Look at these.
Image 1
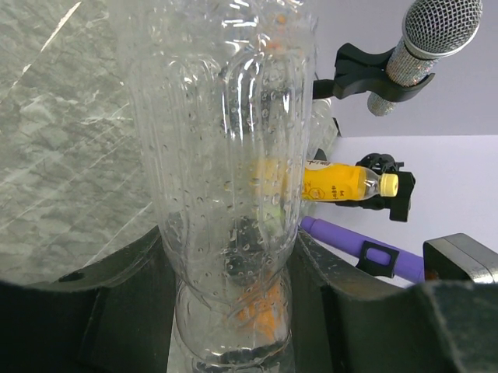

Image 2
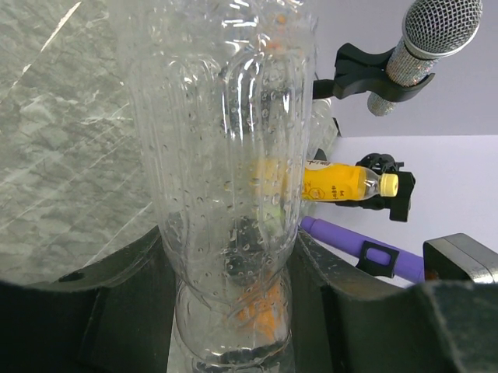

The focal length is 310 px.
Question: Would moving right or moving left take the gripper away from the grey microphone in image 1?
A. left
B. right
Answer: A

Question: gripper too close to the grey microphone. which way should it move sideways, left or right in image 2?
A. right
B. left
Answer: B

